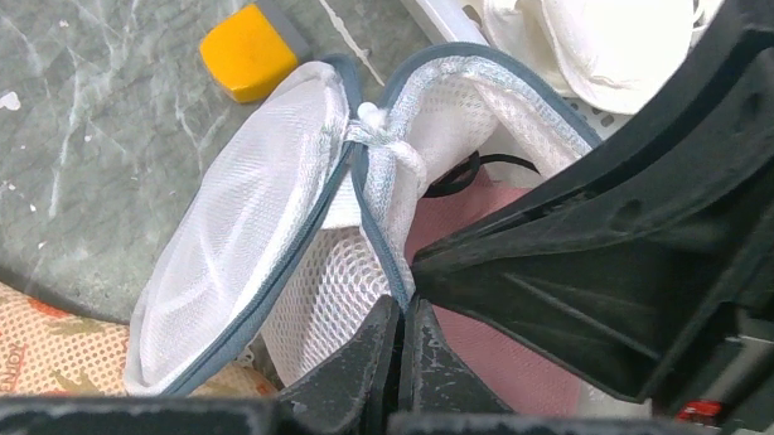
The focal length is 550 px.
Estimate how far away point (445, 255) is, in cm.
16.1
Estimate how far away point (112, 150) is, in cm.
29.8
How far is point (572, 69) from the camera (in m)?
0.303
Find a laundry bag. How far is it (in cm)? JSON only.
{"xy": [281, 260], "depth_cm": 16.2}
